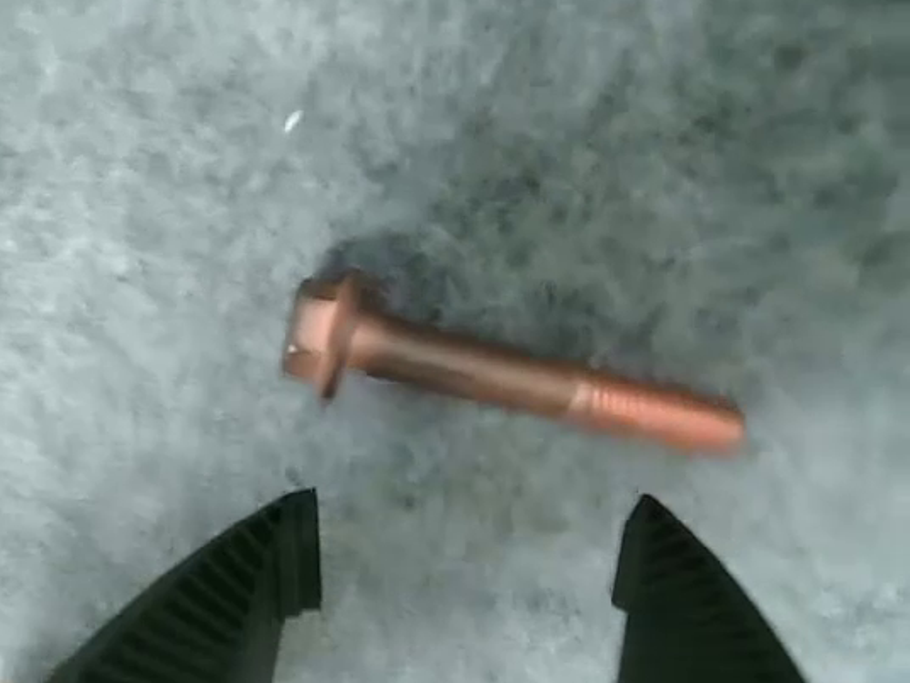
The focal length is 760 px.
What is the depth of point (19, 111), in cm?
11.6
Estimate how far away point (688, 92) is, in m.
0.10
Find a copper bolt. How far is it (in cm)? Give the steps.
Pixel: (503, 376)
Endpoints: (290, 327), (676, 384)
Size in the image = sqrt((676 - 290)^2 + (384 - 327)^2) = 390 px
Physical size: about 6.5 cm
Distance from the camera = focal length * physical size / size in the image = 760 * 6.5 / 390 = 12.7 cm
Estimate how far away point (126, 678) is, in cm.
8.8
